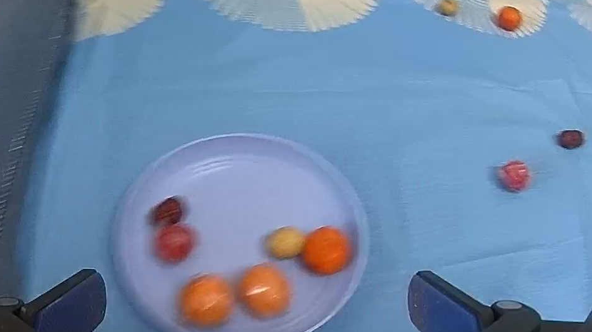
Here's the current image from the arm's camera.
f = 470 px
To get rid of the red fruit @ [174, 239] with a single half-width crop, which side should I cut away, right or left?
Answer:
left
If my eyes are on the small yellow fruit @ [285, 242] and I'm where the camera is, should I glance right or left to spot the red fruit @ [174, 239]?
Answer:
left
